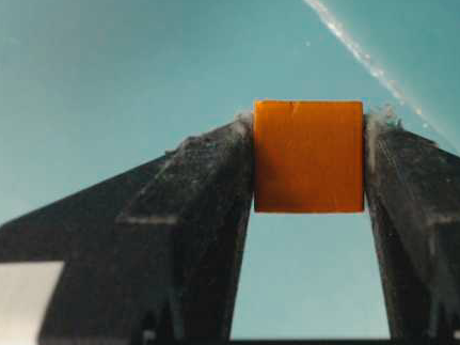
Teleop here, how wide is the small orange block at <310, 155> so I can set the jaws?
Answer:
Just about 2.2 centimeters.
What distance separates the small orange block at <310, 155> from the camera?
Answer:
I'd say 14.0 centimeters.
